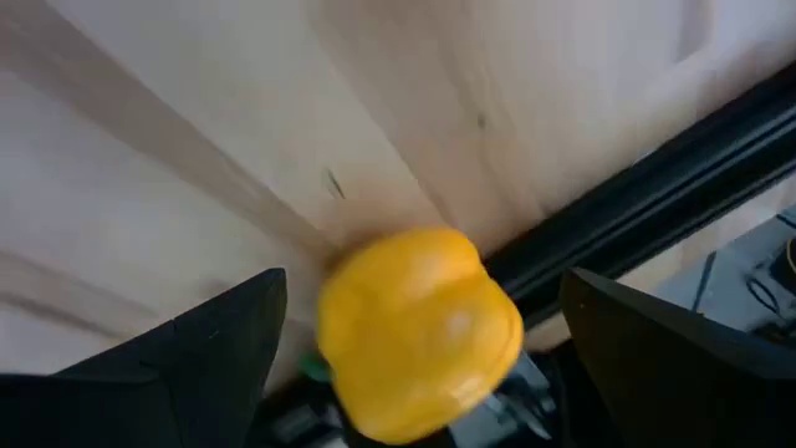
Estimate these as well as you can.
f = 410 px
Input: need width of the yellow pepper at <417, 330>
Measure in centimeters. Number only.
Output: 7.5
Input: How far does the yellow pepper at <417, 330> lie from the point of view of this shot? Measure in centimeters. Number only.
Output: 14.8
